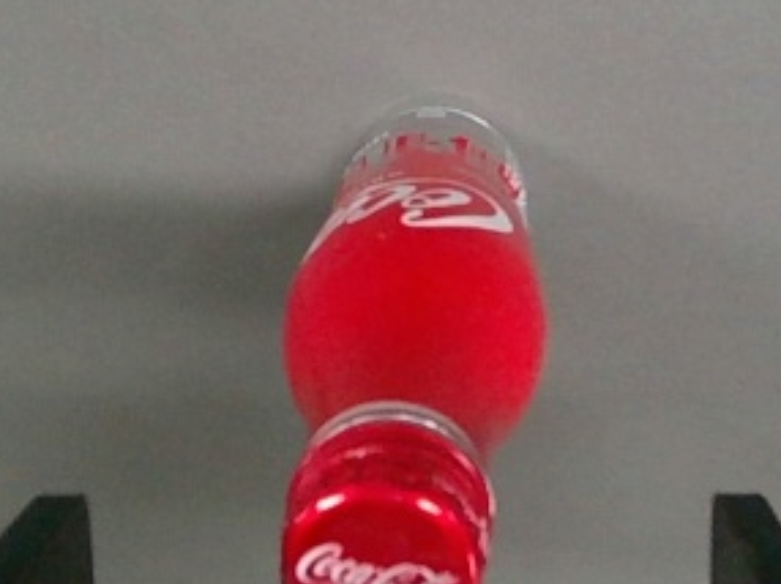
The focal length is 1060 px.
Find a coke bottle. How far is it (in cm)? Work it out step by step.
Pixel: (416, 317)
Opposite edges: (290, 380), (535, 383)
Span in pixels = sqrt((535 - 290)^2 + (383 - 380)^2) = 245 px
Physical span ≈ 4.1 cm
Distance from the camera = focal length * physical span / span in pixels = 1060 * 4.1 / 245 = 17.7 cm
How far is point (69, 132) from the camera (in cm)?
30.2
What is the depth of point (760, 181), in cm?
30.9
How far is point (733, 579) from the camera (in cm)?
12.3
